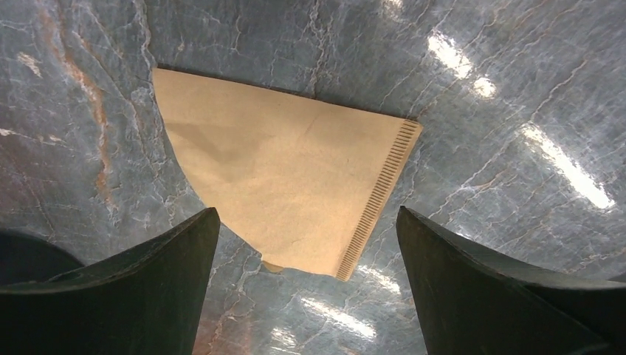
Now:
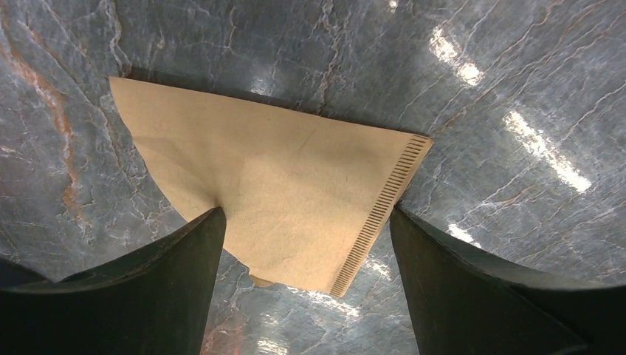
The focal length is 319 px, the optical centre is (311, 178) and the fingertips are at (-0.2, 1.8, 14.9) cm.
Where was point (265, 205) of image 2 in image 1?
[276, 187]
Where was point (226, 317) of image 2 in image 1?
[234, 302]
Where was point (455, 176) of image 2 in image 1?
[434, 161]
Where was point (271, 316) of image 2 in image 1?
[275, 301]
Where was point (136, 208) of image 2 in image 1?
[157, 192]
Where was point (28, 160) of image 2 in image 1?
[70, 148]
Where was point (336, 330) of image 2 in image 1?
[336, 318]
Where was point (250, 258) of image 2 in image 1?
[262, 243]
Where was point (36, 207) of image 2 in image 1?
[73, 190]
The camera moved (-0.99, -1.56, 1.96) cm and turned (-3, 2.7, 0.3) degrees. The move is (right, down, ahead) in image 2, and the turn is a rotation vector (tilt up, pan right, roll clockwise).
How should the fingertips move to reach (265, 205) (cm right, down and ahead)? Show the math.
Same point in image 1: (276, 187)
Lens distortion: small
Without the rotation = (276, 187) rotated by (3, -2.7, -0.3) degrees = (261, 171)
Shift in y = 171 - 205 = -34 px
Pixels from centre = 171 - 178 = -7 px
Depth = (focal length * move down - pixels from centre * move ahead) / shift = (319 * (-1.56) - (-7) * 1.96) / (-34) = (-497.64 - (-13.72)) / (-34) = -483.92 / (-34) = 14.2 cm
Right of the camera = (x - centre x) * depth / focal length = (265 - 311) * 14.2 / 319 = -2.0 cm
Down from the camera = (y - centre y) * depth / focal length = (205 - 178) * 14.2 / 319 = 1.2 cm
Offset = (right, down, depth) - fingertips = (-2.0, 1.2, 14.2) - (-0.2, 1.8, 14.9) = (-1.8, -0.6, -0.7) cm
Between the fingers? yes
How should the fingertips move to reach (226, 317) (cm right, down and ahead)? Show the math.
Same point in image 1: (234, 302)
Lens distortion: small
Without the rotation = (234, 302) rotated by (3, -2.7, -0.3) degrees = (220, 285)
Shift in y = 285 - 317 = -32 px
Pixels from centre = 285 - 178 = 107 px
Depth = (focal length * move down - pixels from centre * move ahead) / shift = (319 * (-1.56) - 107 * 1.96) / (-32) = (-497.64 - 209.72) / (-32) = -707.36 / (-32) = 22.1 cm
Right of the camera = (x - centre x) * depth / focal length = (226 - 311) * 22.1 / 319 = -5.9 cm
Down from the camera = (y - centre y) * depth / focal length = (317 - 178) * 22.1 / 319 = 9.6 cm
Offset = (right, down, depth) - fingertips = (-5.9, 9.6, 22.1) - (-0.2, 1.8, 14.9) = (-5.7, 7.8, 7.2) cm
Between the fingers? no
